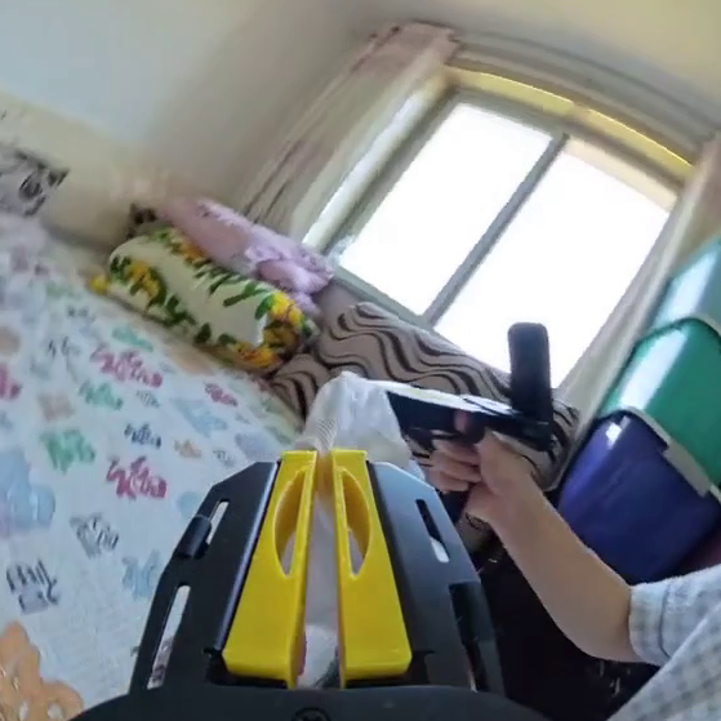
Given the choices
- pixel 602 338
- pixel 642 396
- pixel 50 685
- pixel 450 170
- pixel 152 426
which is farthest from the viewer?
pixel 450 170

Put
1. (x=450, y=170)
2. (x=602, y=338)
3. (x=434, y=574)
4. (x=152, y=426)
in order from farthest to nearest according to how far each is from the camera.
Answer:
(x=450, y=170) → (x=602, y=338) → (x=152, y=426) → (x=434, y=574)

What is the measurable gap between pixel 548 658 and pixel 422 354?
36.74 inches

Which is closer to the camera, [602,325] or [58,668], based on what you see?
[58,668]

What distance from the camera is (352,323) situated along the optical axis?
53.62 inches

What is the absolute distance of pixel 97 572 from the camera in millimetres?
299

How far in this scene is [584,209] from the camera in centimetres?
144.8

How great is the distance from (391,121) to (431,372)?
1.38 metres

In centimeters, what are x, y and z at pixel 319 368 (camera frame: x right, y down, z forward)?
(-14.9, 2.6, 131.6)

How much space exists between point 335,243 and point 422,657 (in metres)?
1.97

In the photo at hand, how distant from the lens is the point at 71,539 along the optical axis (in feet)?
1.01

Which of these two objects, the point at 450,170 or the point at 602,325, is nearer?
the point at 602,325

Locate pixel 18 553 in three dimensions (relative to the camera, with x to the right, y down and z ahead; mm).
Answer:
(-377, 191, 241)

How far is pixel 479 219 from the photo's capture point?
1.65 metres

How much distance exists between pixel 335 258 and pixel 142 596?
5.782ft

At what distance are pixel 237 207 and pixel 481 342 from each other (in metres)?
1.47

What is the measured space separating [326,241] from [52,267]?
1.32 meters

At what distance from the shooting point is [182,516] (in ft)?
1.55

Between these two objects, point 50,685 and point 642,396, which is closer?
point 50,685

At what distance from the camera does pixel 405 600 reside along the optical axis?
0.06 meters

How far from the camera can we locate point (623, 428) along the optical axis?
728 millimetres

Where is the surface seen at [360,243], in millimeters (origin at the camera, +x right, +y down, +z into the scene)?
(8, -621, 1900)

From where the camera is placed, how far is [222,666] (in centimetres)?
4.8
